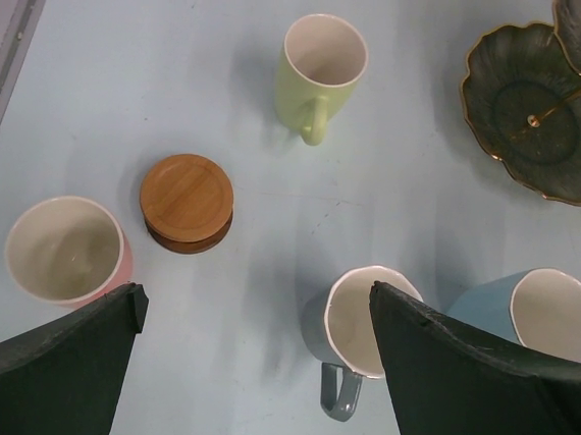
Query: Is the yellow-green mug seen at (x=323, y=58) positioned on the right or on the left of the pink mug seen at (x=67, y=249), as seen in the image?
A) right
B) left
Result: A
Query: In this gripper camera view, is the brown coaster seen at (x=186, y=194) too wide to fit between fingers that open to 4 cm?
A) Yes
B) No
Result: A
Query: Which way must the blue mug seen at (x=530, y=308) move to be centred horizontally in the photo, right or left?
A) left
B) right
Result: A
